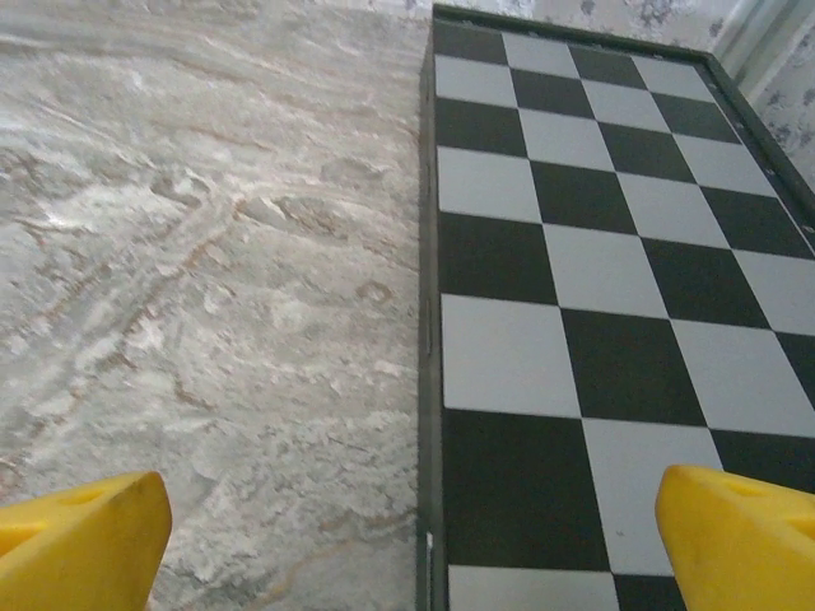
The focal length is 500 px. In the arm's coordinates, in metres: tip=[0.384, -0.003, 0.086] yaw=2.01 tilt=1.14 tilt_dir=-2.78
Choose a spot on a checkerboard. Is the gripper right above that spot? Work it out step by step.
Checkerboard: pixel (599, 255)
Where the gripper would land: (379, 574)
Gap right in the picture ≈ 0.075 m
Gap up in the picture ≈ 0.099 m
Picture right, in the arm's axes = (cos(yaw), sin(yaw)) = (cos(2.01), sin(2.01)) = (-0.425, 0.905)
Picture up, in the arm's axes = (-sin(yaw), cos(yaw)) = (-0.905, -0.425)
Move = gap right × picture right + gap up × picture up = 0.075 × (-0.425, 0.905) + 0.099 × (-0.905, -0.425) = (-0.121, 0.026) m
New position = tip + move = (0.384, -0.003) + (-0.121, 0.026) = (0.263, 0.023) m
Distance to move = √((-0.121)² + 0.026²) = 0.124 m
Lined up (within 0.02 m)? 0.124 ≥ 0.02, so no
